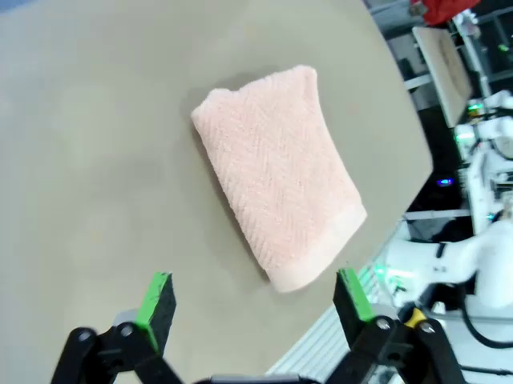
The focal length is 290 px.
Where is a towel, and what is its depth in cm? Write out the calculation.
Position in the image: (276, 172)
Opposite edges: (249, 83), (318, 276)
Size in the image = sqrt((318 - 249)**2 + (276 - 83)**2) = 205 px
Real size ~ 25.7 cm
Depth = focal length * real size / size in the image = 290 * 25.7 / 205 = 36.4 cm
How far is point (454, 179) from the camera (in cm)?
208.6
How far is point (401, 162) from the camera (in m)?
0.644
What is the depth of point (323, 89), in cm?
50.1
